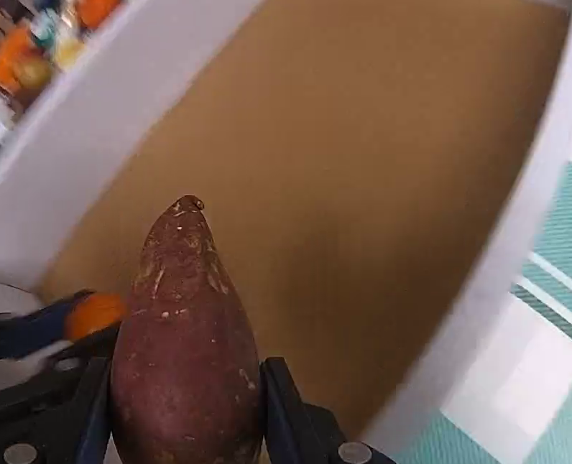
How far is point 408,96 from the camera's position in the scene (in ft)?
0.970

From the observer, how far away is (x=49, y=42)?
54.2cm

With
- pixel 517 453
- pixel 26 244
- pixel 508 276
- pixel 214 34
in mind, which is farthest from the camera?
pixel 214 34

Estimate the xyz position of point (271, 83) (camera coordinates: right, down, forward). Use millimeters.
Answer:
(-8, -118, 340)

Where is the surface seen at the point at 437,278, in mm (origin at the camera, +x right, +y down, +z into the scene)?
(87, 25, 240)

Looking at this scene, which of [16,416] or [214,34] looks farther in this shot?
[214,34]

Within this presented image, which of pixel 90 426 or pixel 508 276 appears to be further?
pixel 508 276

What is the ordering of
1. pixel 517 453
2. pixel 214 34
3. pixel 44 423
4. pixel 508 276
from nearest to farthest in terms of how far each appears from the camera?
pixel 44 423
pixel 508 276
pixel 517 453
pixel 214 34

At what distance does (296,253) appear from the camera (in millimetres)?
274

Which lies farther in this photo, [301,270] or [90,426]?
[301,270]

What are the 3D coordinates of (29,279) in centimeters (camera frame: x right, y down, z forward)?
(-20.4, 3.8, 31.1)

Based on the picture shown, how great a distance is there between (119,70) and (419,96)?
0.713ft

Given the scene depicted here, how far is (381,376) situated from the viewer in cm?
22.7

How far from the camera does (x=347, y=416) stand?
223 millimetres

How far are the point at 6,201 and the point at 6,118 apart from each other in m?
0.329

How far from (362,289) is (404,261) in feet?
0.097

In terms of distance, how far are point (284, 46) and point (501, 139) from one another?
0.634 feet

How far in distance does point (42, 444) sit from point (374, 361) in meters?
0.192

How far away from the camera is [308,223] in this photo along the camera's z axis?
28.0 centimetres

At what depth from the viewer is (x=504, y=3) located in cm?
30.3

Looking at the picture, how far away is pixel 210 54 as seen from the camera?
0.361 m

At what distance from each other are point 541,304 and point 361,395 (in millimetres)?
115

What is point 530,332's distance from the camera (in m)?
0.215
